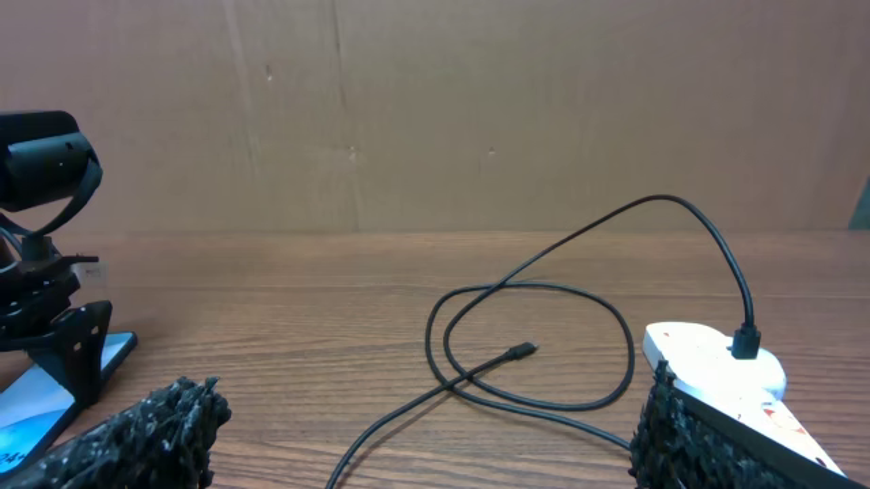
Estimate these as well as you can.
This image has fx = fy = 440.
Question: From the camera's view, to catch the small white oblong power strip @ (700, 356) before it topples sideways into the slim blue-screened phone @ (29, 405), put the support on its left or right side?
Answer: Left

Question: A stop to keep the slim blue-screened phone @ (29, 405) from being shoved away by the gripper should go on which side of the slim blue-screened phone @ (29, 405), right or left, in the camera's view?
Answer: Left

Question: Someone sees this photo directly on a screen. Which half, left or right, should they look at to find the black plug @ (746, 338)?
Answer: Right

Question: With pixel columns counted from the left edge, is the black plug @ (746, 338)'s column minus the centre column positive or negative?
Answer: Positive

